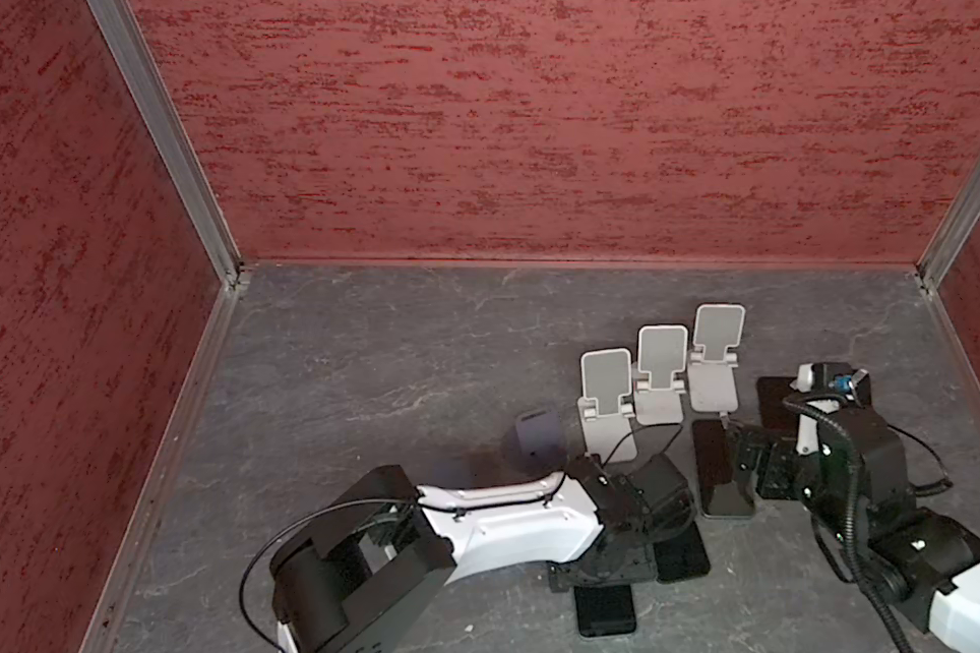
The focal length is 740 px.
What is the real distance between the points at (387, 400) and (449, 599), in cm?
31.1
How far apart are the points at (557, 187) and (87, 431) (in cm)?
71.2
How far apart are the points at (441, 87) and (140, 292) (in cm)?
49.9
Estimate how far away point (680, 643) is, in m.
0.854
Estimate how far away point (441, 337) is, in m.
1.144
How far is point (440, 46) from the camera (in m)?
0.955
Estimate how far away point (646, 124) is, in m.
1.046
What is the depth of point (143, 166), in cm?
102.5
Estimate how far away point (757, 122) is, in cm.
104.7
